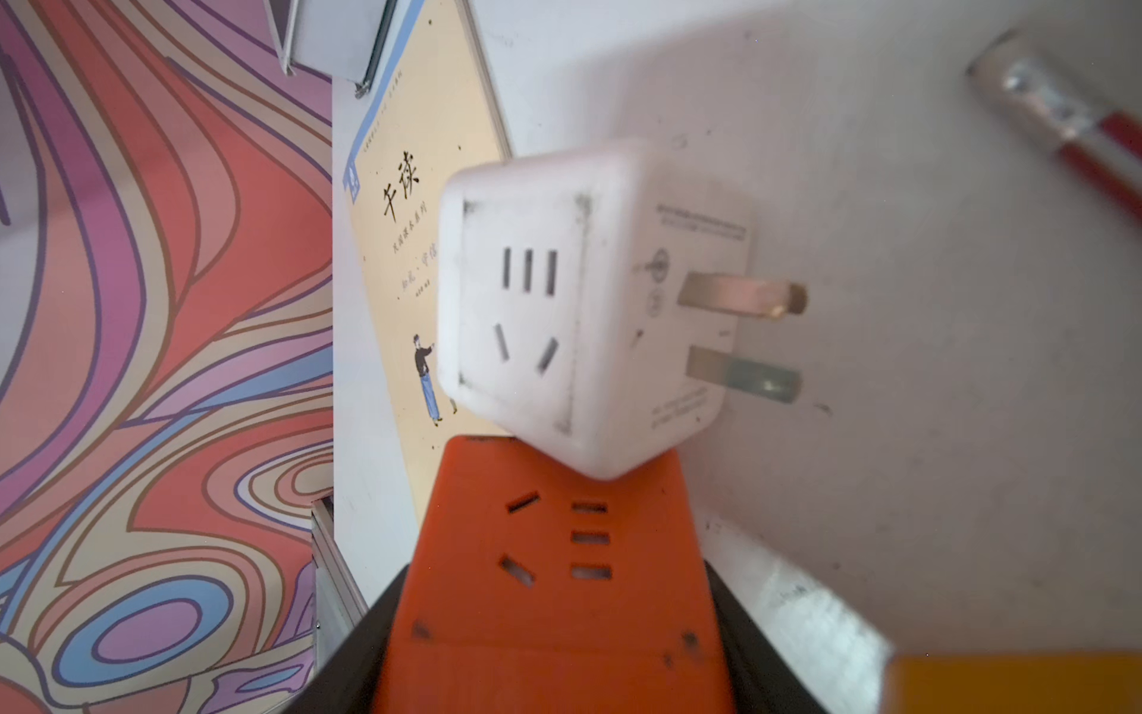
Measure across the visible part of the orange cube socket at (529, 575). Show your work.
Physical size ≈ 5.3 cm
Edge pixels: (407, 575), (705, 575)
Size in pixels = 705 - 407 = 298 px
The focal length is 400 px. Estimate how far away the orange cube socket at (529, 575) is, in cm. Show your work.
Distance = focal length · physical size / size in pixels = 400 · 5.3 / 298 = 7.1 cm
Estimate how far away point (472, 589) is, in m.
0.068
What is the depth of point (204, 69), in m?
0.291
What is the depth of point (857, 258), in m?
0.086
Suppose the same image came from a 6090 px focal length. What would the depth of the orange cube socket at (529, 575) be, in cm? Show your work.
Distance = focal length · physical size / size in pixels = 6090 · 5.3 / 298 = 108.3 cm
